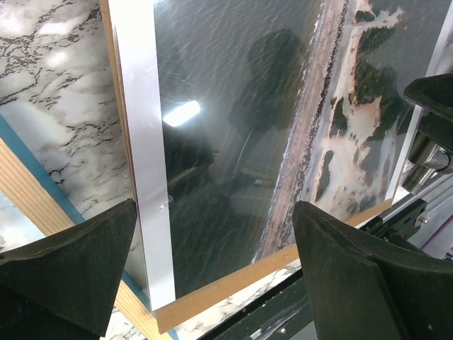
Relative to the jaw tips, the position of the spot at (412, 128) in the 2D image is higher.
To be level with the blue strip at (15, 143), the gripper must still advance 12 mm.
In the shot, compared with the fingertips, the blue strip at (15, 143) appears higher.
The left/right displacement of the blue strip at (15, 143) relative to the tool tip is 93 mm left.
